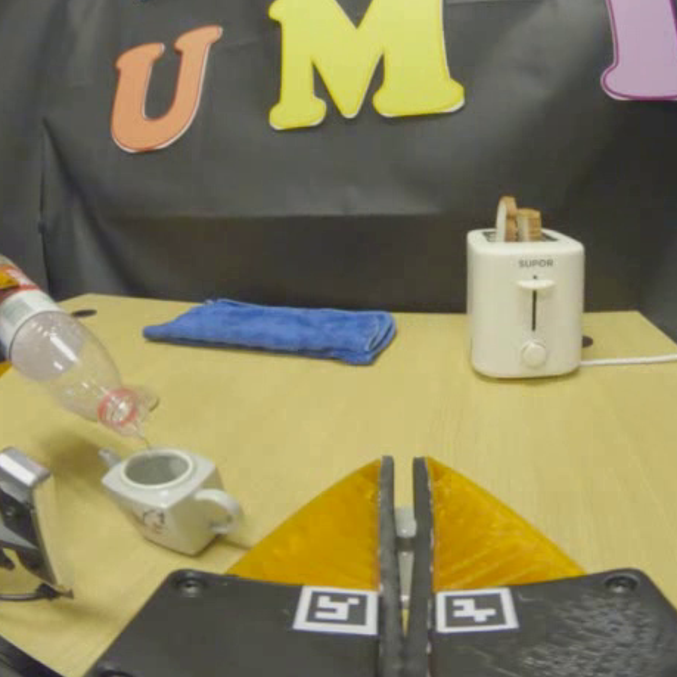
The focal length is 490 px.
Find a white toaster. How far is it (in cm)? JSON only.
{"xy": [525, 300], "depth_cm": 51.1}
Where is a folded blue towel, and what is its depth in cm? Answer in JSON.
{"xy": [270, 329], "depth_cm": 68.5}
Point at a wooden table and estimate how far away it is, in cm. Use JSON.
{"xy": [640, 480], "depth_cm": 31.3}
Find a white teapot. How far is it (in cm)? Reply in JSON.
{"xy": [171, 496], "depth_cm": 22.4}
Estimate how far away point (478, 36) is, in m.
0.70
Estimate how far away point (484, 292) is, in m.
0.53
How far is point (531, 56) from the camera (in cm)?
67.3
